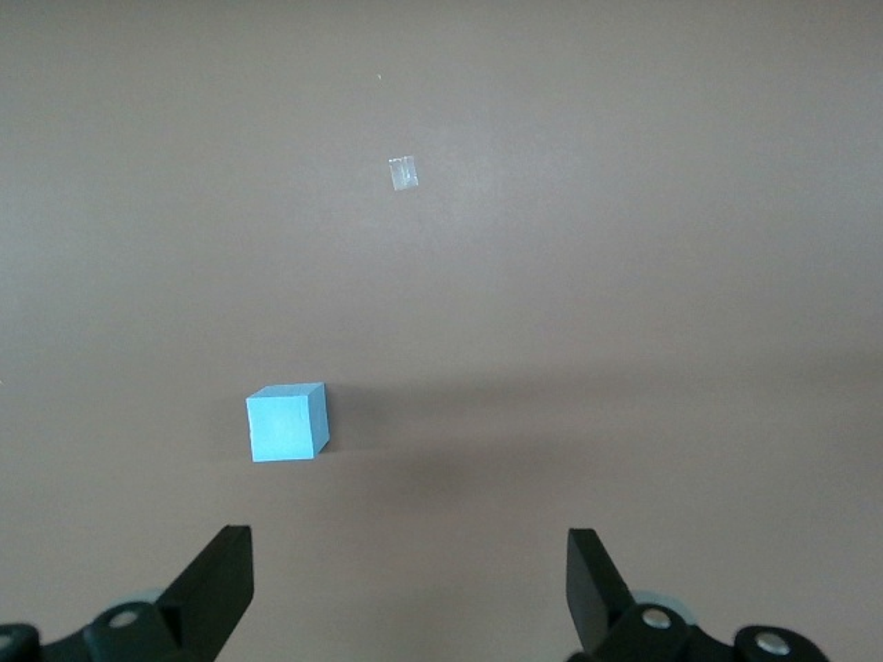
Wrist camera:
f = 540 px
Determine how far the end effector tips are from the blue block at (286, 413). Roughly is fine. 14 in.
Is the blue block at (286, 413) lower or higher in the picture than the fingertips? Higher.
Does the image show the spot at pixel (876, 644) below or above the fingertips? Below.
